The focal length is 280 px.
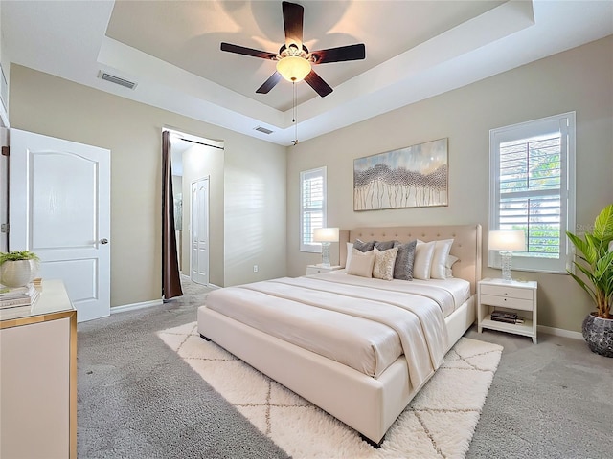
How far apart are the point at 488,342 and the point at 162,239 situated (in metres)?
4.36

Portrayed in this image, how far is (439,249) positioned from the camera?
3357 mm

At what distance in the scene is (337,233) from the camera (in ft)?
15.1

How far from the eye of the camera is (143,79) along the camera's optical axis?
3.37 metres

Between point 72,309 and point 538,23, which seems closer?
point 72,309

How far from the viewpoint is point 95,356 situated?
2484 mm

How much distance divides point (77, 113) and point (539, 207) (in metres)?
5.52

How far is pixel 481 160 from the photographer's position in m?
3.41

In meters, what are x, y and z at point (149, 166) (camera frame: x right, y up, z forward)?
(-2.32, 0.93, 4.16)

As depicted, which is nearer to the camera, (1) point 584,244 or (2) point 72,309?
(2) point 72,309

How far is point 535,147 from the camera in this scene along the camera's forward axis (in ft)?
9.98

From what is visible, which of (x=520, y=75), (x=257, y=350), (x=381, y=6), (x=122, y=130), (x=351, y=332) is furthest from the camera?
(x=122, y=130)

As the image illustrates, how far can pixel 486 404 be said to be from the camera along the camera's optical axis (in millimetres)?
1794

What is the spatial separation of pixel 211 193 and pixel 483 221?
465cm

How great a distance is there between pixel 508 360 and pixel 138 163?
4921mm

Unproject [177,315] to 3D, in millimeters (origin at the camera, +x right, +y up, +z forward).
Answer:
(-1707, -1136, 3717)

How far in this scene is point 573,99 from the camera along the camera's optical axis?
9.27 feet

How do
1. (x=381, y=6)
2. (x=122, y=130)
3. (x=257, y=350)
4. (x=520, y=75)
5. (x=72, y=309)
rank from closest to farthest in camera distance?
(x=72, y=309) < (x=257, y=350) < (x=381, y=6) < (x=520, y=75) < (x=122, y=130)

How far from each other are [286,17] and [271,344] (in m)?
2.67

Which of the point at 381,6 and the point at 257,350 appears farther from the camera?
the point at 381,6

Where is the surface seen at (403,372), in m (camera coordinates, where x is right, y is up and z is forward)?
(0.56, -0.83, 1.62)

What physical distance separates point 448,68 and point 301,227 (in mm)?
3535

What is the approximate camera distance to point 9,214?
295 cm
